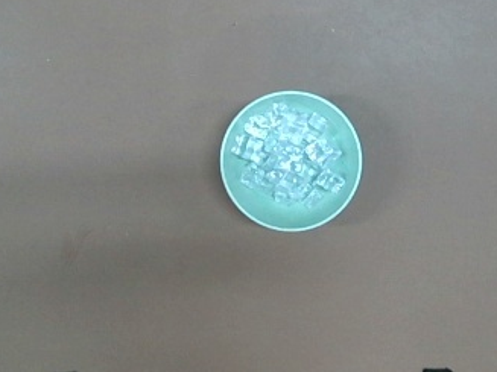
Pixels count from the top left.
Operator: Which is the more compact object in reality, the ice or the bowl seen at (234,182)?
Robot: The ice.
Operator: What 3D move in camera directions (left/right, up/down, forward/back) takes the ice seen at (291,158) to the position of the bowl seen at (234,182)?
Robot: Left by 5.5 centimeters, down by 2.4 centimeters, back by 0.3 centimeters.
